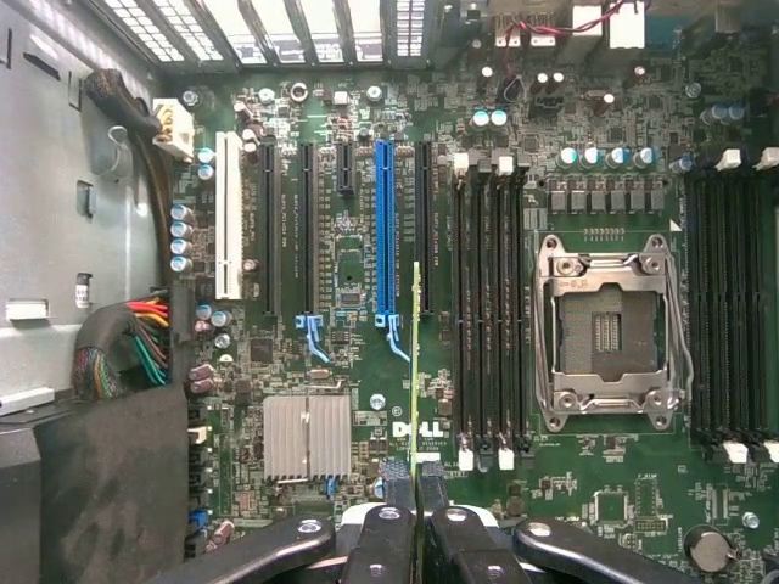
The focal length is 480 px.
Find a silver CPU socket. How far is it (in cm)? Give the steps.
Pixel: (604, 329)
Edges: (611, 252), (612, 414)
Size in the image = √((612 − 611)² + (414 − 252)²) = 162 px
Real size ≈ 8.5 cm
Depth = focal length × real size ÷ size in the image = 480 × 8.5 ÷ 162 = 25.2 cm
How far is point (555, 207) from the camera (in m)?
0.252
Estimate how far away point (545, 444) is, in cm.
25.2
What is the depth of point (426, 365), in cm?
25.4
